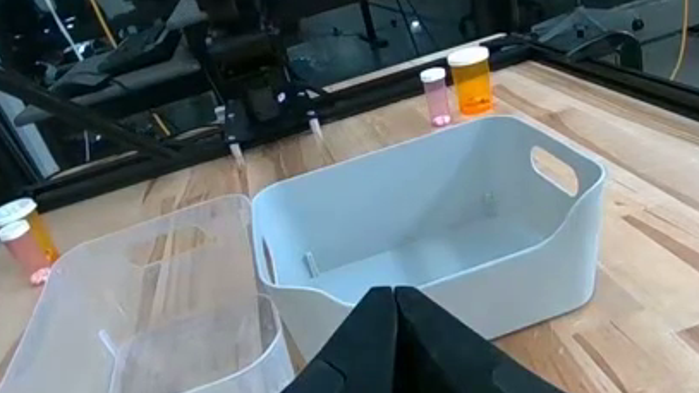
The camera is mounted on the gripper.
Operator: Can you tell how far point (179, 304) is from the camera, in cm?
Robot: 44 cm
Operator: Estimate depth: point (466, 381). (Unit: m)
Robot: 0.07 m
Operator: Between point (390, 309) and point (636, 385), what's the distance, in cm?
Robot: 23 cm
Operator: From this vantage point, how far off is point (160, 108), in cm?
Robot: 108 cm
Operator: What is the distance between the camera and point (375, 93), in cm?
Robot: 76 cm
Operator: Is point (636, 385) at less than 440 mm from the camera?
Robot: Yep
